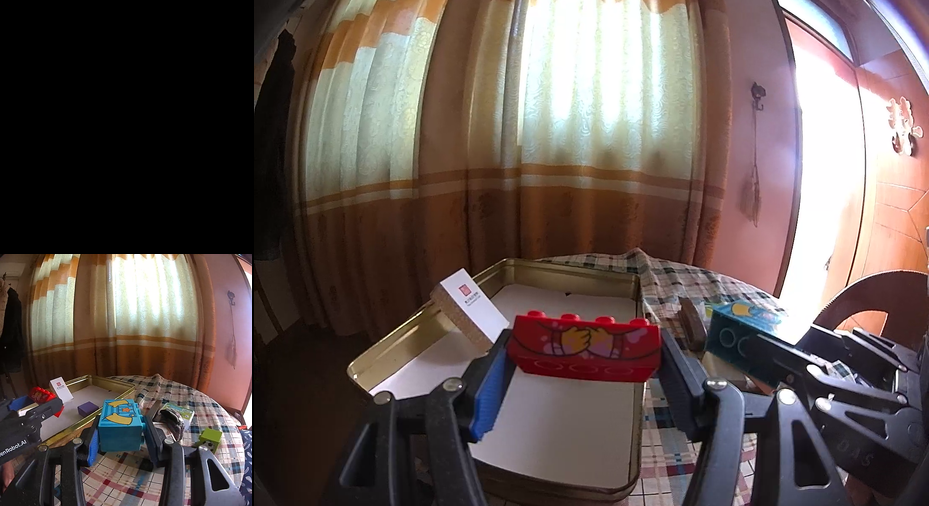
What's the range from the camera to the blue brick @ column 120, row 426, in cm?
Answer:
about 9.4cm
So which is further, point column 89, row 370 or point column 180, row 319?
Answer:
point column 89, row 370
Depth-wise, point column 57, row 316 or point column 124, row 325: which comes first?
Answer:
point column 124, row 325
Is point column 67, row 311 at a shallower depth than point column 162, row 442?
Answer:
no
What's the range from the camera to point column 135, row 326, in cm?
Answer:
about 72.6cm
